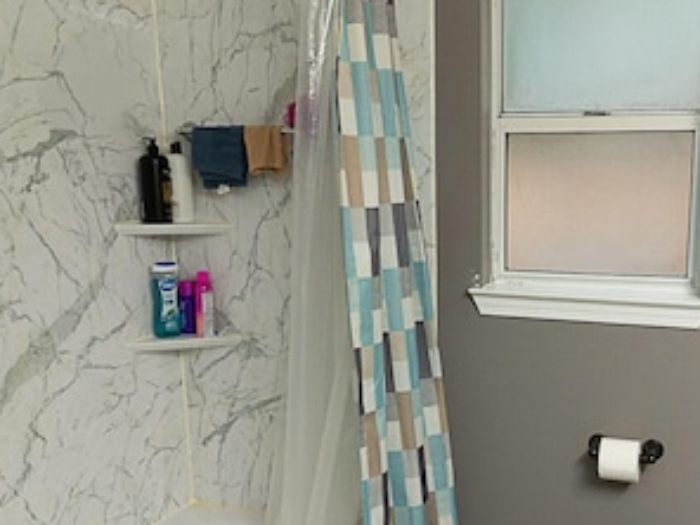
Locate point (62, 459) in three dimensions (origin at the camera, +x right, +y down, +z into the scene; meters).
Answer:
(-0.69, 0.50, 1.93)

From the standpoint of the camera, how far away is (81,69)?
1999mm

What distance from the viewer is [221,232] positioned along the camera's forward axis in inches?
85.2

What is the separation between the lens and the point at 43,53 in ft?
6.30

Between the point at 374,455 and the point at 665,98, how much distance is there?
1.10 meters

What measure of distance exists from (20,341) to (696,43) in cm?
173

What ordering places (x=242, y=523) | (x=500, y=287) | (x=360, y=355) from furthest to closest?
(x=242, y=523) → (x=500, y=287) → (x=360, y=355)

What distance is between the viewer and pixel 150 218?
7.00 ft

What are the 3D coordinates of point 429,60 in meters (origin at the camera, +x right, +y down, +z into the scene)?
(0.21, -0.50, 1.84)

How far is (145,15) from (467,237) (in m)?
1.07

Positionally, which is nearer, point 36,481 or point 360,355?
point 360,355

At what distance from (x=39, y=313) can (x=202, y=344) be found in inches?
16.7

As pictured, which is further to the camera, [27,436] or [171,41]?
[171,41]

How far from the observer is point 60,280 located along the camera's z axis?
194 centimetres

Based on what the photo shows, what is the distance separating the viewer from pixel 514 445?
185cm

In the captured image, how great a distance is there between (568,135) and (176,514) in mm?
1583

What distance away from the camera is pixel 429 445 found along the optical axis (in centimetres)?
175

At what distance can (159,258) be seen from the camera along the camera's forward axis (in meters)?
2.21

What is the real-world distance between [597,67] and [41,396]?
1569mm

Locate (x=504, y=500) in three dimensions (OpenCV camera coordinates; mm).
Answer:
(424, 653, 1874)

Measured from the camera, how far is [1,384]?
180 centimetres

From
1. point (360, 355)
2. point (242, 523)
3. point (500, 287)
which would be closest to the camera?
point (360, 355)

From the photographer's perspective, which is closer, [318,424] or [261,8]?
[318,424]
